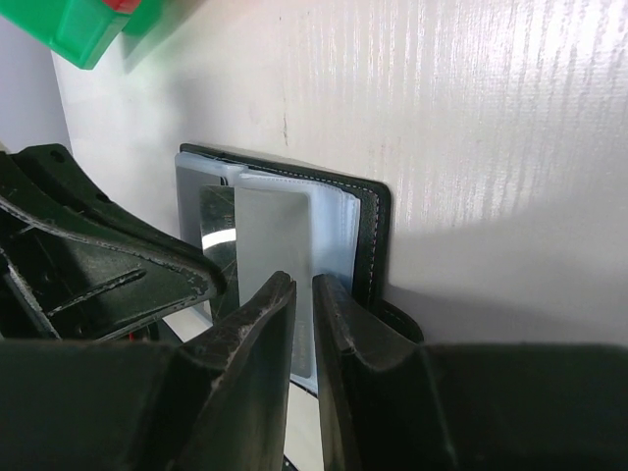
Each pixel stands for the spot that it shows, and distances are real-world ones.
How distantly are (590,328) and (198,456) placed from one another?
3.43 inches

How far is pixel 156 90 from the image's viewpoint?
0.855ft

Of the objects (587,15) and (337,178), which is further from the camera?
(337,178)

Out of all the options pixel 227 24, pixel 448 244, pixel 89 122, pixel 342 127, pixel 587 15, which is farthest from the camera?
pixel 89 122

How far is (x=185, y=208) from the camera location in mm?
224

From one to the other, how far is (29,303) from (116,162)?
252 mm

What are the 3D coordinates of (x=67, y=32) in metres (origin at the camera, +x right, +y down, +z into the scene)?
(-0.161, -0.132, 0.251)

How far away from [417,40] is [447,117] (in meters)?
0.023

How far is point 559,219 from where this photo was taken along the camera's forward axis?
0.086 metres

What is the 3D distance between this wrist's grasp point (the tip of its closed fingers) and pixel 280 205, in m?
0.032

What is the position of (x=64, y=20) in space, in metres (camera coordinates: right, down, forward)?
(-0.156, -0.134, 0.240)

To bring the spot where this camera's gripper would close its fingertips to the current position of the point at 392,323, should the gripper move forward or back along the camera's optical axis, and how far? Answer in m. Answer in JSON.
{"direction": "back", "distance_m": 0.020}

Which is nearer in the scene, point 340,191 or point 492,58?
point 492,58

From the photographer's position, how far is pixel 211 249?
0.198m

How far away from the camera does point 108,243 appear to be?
0.169 meters

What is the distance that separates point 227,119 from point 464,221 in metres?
0.134

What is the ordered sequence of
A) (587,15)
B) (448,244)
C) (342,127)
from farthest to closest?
(342,127) → (448,244) → (587,15)

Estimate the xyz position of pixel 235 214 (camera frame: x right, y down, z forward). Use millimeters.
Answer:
(-35, -8, 179)

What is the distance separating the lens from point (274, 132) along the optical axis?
0.164 meters

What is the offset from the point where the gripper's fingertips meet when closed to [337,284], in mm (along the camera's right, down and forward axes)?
(11, -2, -24)

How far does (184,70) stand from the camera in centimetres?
22.0

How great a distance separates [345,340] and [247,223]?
0.339 ft

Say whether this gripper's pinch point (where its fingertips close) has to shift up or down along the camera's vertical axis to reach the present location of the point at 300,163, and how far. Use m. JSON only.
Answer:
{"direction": "up", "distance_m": 0.046}

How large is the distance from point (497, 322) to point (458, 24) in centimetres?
7.7

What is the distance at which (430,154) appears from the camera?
0.108 m

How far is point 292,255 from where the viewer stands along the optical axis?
15.9 centimetres
